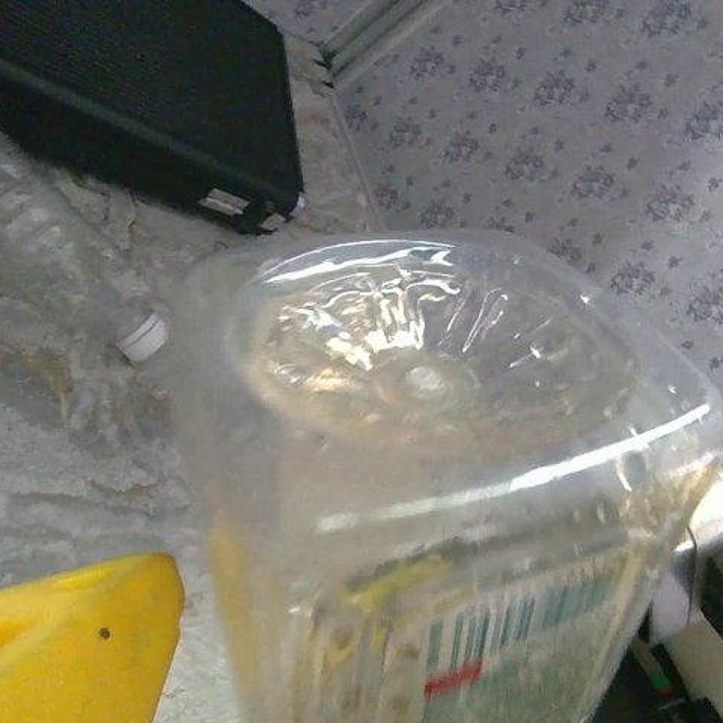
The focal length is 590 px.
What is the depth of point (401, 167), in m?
0.773
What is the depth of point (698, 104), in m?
0.591
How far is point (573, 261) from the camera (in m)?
0.680
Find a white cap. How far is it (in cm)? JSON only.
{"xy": [143, 336], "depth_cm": 37.7}
